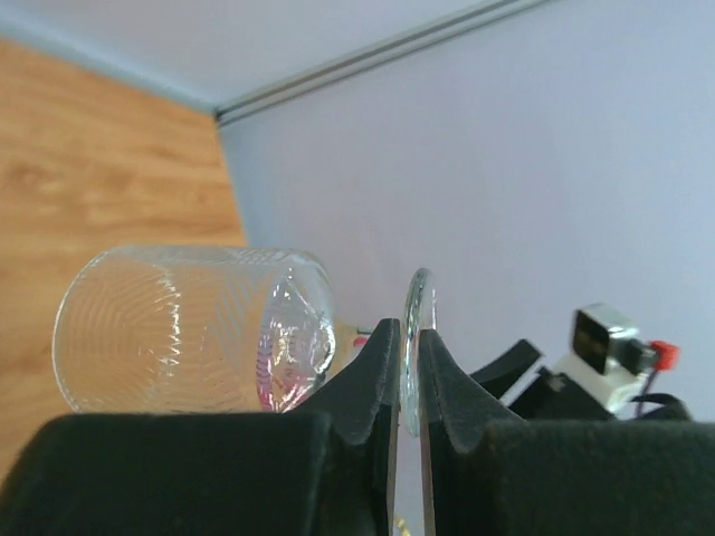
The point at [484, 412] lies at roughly 8 cm from the camera.
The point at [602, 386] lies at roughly 33 cm from the camera.
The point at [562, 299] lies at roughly 76 cm from the camera.
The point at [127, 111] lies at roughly 69 cm from the camera.
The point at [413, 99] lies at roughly 82 cm from the camera.
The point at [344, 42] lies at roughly 79 cm from the camera.
